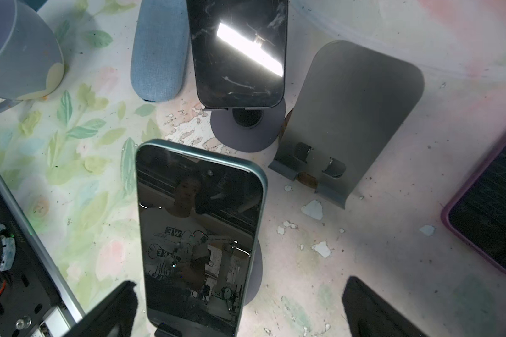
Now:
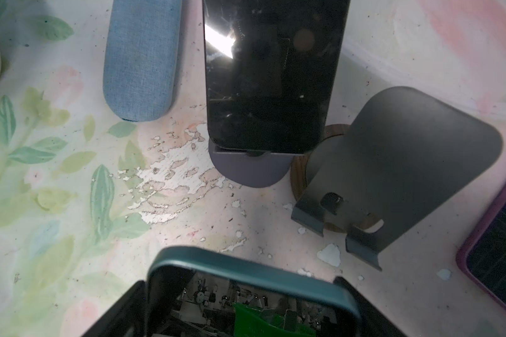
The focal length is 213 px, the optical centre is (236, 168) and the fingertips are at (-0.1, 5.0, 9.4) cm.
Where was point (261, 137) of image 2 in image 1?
[236, 95]
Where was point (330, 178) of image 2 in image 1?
[297, 129]
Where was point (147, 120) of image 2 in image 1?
[163, 100]
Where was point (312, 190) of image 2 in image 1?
[285, 142]
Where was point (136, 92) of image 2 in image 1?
[153, 78]
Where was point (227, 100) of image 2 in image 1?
[208, 67]
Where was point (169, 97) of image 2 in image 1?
[179, 82]
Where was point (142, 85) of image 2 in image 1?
[158, 72]
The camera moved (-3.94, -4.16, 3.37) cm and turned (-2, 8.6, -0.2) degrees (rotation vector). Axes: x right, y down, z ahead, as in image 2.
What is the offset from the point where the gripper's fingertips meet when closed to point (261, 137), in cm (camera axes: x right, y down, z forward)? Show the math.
Match in image 1: (236, 95)
Lens distortion: small
Without the rotation = (236, 95) rotated by (2, -8.6, 0.2) degrees = (204, 86)
Shift in x = 204 - 261 = -57 px
Pixels from centre = 204 - 236 = -32 px
Depth = (focal length * move right - pixels from centre * move ahead) / shift = (213 * (-3.94) - (-32) * 3.37) / (-57) = (-839.22 - (-107.84)) / (-57) = -731.38 / (-57) = 12.8 cm
Right of the camera ~ 1.5 cm
Down from the camera ~ -1.7 cm
From the fingertips = (right, down, depth) - fingertips = (1.5, -1.7, 12.8) - (-0.1, 5.0, 9.4) = (1.6, -6.7, 3.4) cm
Would closing now pinch that exact spot? no
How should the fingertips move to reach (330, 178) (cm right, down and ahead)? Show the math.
Match in image 1: (297, 129)
Lens distortion: small
Without the rotation = (297, 129) rotated by (2, -8.6, 0.2) degrees = (264, 123)
Shift in x = 264 - 330 = -66 px
Pixels from centre = 264 - 236 = 28 px
Depth = (focal length * move right - pixels from centre * move ahead) / shift = (213 * (-3.94) - 28 * 3.37) / (-66) = (-839.22 - 94.36) / (-66) = -933.58 / (-66) = 14.1 cm
Right of the camera = (x - centre x) * depth / focal length = (330 - 236) * 14.1 / 213 = 6.2 cm
Down from the camera = (y - centre y) * depth / focal length = (178 - 168) * 14.1 / 213 = 0.7 cm
From the fingertips = (right, down, depth) - fingertips = (6.2, 0.7, 14.1) - (-0.1, 5.0, 9.4) = (6.3, -4.3, 4.7) cm
Would closing now pinch that exact spot? no
